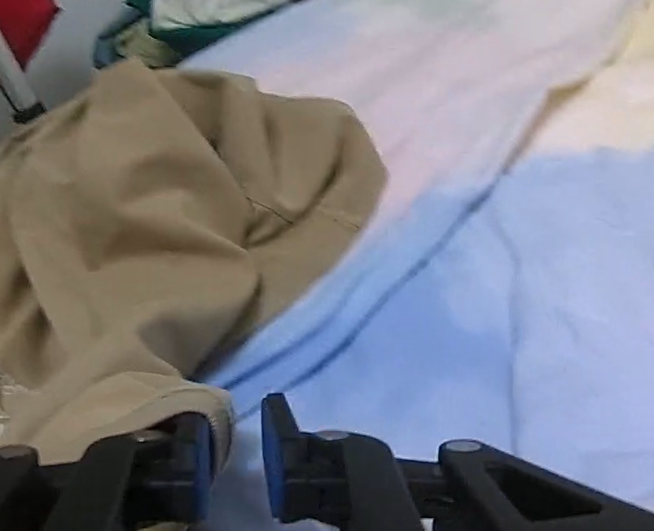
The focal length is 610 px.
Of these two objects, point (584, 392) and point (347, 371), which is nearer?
point (584, 392)

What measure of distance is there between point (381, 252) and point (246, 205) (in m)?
0.076

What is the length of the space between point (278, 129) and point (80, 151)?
0.375ft

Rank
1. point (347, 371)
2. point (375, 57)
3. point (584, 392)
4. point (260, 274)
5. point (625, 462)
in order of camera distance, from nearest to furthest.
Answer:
point (625, 462) → point (584, 392) → point (347, 371) → point (260, 274) → point (375, 57)

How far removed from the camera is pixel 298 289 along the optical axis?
30.9cm

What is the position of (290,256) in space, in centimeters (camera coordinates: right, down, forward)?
(-1.9, -0.5, 31.9)

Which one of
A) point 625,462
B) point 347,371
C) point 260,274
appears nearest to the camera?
point 625,462

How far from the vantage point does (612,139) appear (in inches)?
13.39

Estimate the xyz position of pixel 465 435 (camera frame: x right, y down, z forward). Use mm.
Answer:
(54, 64, 224)

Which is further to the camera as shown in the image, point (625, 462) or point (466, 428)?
point (466, 428)

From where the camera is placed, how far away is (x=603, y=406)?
21.3 cm

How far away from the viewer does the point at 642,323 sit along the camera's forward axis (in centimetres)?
23.5

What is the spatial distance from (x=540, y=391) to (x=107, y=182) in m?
0.227

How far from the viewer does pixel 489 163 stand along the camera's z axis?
1.137 ft

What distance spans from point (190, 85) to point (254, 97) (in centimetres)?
3.8

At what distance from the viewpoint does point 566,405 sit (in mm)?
219

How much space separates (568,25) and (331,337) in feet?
1.205

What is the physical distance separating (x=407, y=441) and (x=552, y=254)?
119 millimetres

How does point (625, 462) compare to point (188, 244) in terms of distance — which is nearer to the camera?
point (625, 462)

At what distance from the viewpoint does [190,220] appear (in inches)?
11.82

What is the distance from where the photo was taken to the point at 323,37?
1.815ft

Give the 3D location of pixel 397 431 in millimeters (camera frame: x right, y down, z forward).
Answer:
(29, 65, 233)

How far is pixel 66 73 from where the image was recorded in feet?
4.970
